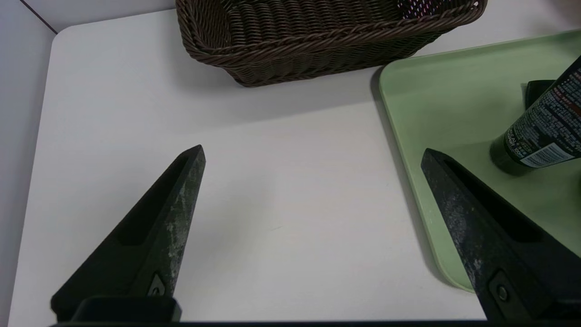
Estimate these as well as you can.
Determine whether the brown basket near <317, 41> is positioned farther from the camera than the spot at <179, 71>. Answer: No.
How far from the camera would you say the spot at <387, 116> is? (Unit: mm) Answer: 349
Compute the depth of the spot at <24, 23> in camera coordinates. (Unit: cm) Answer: 38.4
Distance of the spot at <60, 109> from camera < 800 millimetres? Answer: Yes.
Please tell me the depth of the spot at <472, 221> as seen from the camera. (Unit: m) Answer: 0.089
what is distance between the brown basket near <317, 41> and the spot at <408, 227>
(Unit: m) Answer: 0.205
